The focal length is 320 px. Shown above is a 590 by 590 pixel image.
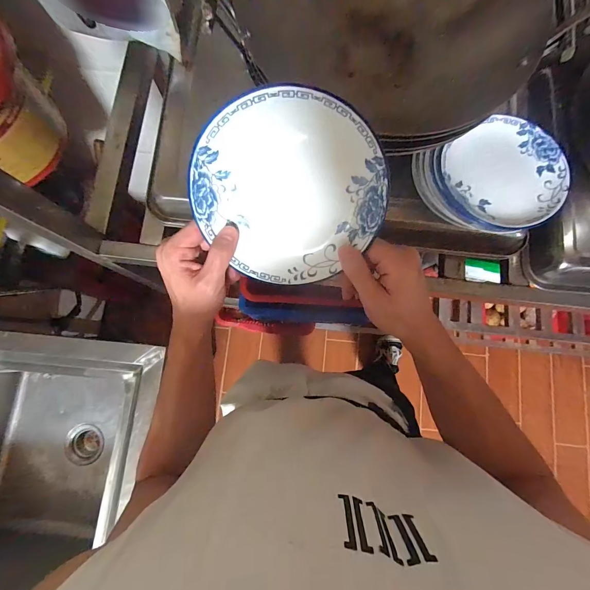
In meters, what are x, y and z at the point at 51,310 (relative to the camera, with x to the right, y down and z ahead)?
(-0.828, 0.052, 1.076)

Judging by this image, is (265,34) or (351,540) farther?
(265,34)

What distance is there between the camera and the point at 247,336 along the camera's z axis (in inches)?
55.30

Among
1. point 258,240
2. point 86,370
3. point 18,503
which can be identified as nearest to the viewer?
point 258,240

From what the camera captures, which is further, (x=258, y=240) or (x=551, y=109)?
(x=551, y=109)

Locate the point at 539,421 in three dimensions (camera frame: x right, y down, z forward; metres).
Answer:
(1.056, 0.545, 1.363)

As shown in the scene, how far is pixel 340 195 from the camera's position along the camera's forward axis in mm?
282

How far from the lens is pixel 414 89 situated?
41.9cm

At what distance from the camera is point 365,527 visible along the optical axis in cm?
20.0

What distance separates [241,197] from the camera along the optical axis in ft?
0.932

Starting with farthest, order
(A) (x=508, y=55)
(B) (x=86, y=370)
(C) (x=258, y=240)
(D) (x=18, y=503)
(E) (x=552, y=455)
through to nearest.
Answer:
(E) (x=552, y=455)
(D) (x=18, y=503)
(B) (x=86, y=370)
(A) (x=508, y=55)
(C) (x=258, y=240)

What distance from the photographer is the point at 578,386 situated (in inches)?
54.45

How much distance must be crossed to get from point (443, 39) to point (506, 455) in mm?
484

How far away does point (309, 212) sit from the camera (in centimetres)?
29.6

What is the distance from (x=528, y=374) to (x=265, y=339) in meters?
1.142

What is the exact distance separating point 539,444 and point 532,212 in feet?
4.686

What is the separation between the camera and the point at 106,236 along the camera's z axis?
1.632 feet

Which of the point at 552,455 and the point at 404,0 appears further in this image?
the point at 552,455

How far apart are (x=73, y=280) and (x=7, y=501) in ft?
2.151

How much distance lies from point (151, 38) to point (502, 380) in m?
1.641

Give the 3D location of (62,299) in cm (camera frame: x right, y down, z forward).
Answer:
(-81.4, 1.5, 110.7)

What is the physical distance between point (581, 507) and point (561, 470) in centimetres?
14.4

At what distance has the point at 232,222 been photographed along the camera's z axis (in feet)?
0.958
